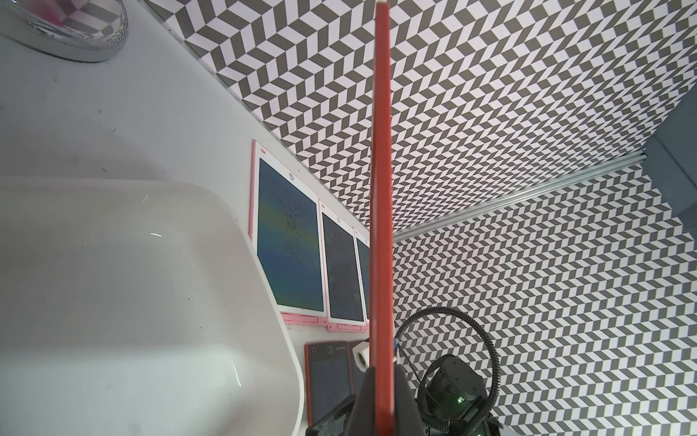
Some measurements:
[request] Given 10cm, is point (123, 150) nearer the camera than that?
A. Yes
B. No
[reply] B
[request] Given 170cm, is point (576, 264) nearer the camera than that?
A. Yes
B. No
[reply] A
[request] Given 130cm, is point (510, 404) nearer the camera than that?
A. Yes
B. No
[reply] A
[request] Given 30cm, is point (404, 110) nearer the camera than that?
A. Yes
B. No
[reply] B
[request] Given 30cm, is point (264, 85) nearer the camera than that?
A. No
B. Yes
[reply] A
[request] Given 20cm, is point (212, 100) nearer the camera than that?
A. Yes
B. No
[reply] B
